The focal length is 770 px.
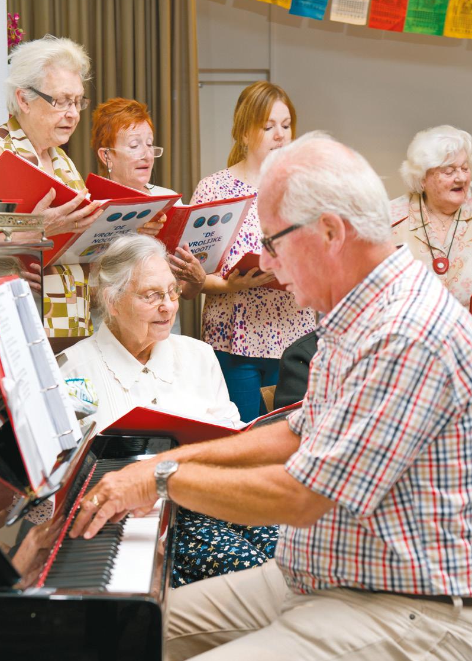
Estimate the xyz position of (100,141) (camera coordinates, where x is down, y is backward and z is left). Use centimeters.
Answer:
(-75, -305, 54)

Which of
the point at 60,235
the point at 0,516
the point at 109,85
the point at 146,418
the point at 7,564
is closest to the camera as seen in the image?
the point at 7,564

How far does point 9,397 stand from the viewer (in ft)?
3.78

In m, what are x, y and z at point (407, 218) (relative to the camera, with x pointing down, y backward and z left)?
(-0.48, -3.34, -0.74)

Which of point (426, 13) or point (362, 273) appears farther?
point (426, 13)

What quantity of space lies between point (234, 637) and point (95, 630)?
0.50m

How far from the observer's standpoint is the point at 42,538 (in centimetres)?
126

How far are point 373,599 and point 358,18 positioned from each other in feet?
13.7

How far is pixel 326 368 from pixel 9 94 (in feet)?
5.41

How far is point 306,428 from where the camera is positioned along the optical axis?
4.74 ft

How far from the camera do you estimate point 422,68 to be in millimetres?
5113

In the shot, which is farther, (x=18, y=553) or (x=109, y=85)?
(x=109, y=85)

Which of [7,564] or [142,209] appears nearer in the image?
[7,564]

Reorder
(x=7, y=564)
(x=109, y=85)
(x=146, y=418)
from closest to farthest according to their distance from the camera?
(x=7, y=564) → (x=146, y=418) → (x=109, y=85)

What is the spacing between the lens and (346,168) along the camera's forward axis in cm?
125

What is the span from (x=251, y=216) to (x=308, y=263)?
72.8 inches

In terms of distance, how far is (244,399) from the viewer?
9.96 ft

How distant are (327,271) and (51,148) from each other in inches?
61.4

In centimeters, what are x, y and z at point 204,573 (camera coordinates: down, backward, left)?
(57, -181, 7)

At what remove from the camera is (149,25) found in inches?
173

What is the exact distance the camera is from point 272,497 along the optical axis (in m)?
1.20

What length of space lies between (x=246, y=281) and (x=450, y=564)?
6.13 ft

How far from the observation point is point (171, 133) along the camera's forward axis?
4518mm
